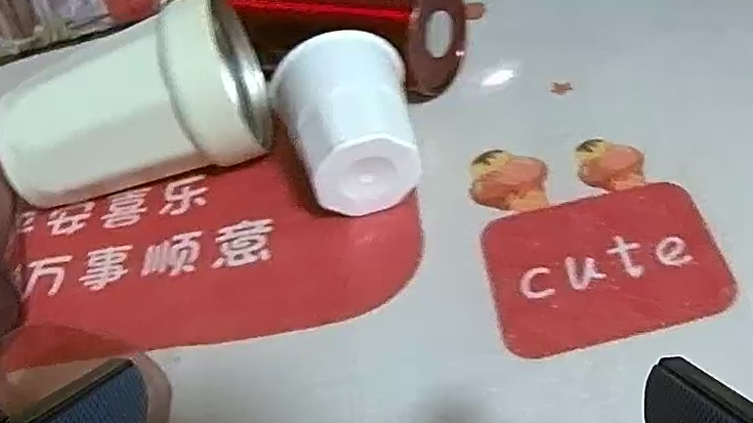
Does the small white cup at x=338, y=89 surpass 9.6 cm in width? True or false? false
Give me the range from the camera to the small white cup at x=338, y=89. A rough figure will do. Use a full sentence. Along the camera's viewing axis, the small white cup at x=338, y=89 is 33 cm out.
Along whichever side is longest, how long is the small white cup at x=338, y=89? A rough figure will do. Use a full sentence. Tip to tip, the small white cup at x=338, y=89 measures about 9 cm.
